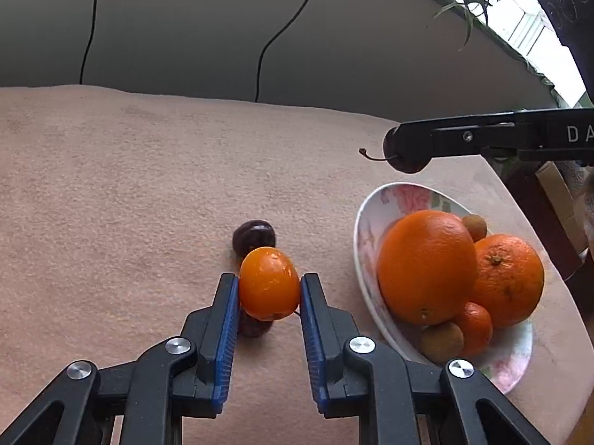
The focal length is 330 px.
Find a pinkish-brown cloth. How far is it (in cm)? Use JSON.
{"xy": [25, 231], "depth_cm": 15.1}
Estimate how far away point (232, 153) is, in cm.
25.3
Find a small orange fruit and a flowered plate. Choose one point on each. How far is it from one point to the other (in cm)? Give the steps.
Small orange fruit: pixel (268, 284), depth ≈ 11.4 cm
Flowered plate: pixel (506, 358), depth ≈ 16.8 cm
Offset across the image ≈ 18.8 cm
Depth offset = 16.8 − 11.4 = 5.4 cm
Distance = √(offset across the image² + depth offset²) = √(18.8² + 5.4²) = 19.6 cm
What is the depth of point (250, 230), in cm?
18.6
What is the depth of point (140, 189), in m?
0.201
